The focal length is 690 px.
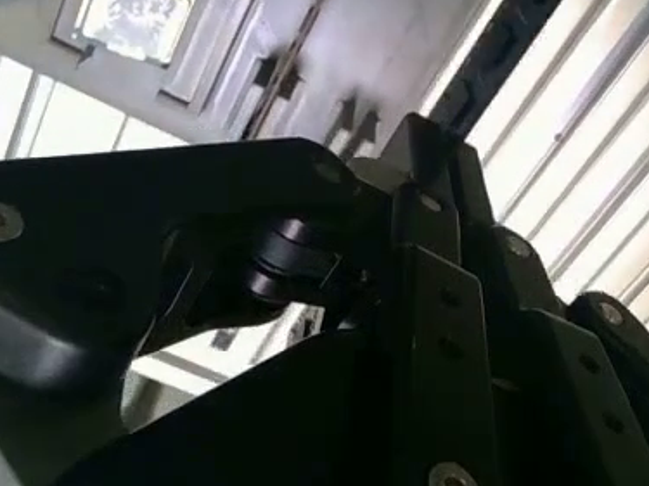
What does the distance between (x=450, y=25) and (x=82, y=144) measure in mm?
165

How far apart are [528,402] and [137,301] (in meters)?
0.050

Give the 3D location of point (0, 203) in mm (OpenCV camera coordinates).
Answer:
(-36, -5, 80)

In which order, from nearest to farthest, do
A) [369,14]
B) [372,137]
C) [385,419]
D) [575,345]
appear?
1. [385,419]
2. [575,345]
3. [369,14]
4. [372,137]

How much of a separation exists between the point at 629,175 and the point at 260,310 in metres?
0.227

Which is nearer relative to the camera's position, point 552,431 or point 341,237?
point 552,431

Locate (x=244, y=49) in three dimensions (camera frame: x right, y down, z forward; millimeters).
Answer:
(-30, -74, 260)

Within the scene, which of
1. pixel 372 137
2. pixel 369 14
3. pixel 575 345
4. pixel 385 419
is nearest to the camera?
pixel 385 419

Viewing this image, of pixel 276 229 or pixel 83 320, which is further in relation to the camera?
pixel 276 229

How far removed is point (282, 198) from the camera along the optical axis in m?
0.102

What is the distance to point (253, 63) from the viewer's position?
263 mm

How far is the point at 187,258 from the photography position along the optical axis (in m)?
0.094

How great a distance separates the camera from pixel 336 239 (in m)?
0.107

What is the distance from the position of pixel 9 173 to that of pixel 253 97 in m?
0.187

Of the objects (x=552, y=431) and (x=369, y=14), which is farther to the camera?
(x=369, y=14)

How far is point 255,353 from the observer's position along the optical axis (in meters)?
0.357

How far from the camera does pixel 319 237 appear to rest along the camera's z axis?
0.105 metres

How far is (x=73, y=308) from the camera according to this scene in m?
0.073

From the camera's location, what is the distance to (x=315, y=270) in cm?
10.9

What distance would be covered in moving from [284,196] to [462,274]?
28mm

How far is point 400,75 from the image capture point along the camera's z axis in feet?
0.854

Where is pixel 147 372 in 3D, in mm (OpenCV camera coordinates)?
(-89, 66, 369)
